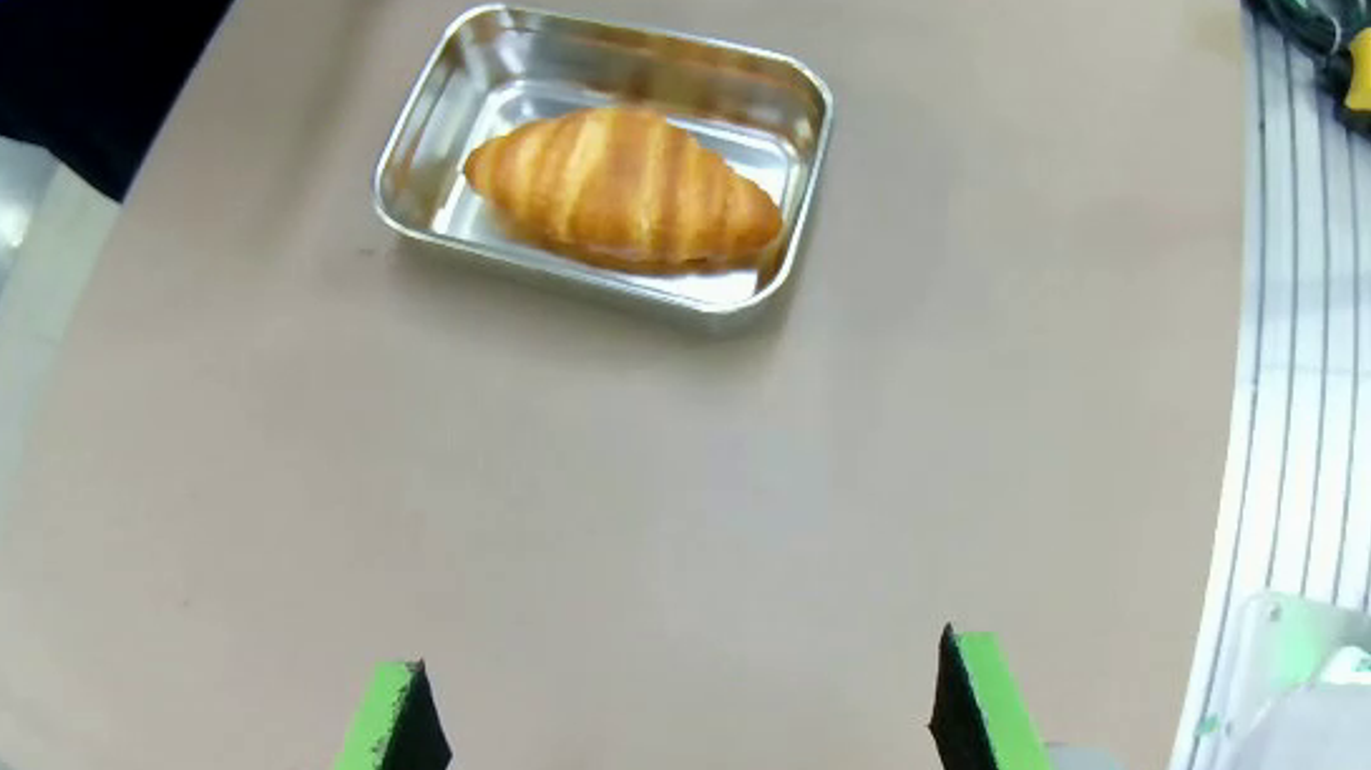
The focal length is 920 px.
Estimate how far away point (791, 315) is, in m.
0.41
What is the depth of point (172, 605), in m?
0.39
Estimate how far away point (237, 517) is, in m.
0.40
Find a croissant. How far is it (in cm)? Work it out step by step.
Location: (612, 187)
Edge pixels: (476, 188), (760, 188)
Apparent size = 760 - 476 = 284 px
Physical size: about 13.0 cm
Depth = focal length * physical size / apparent size = 920 * 13.0 / 284 = 42.1 cm
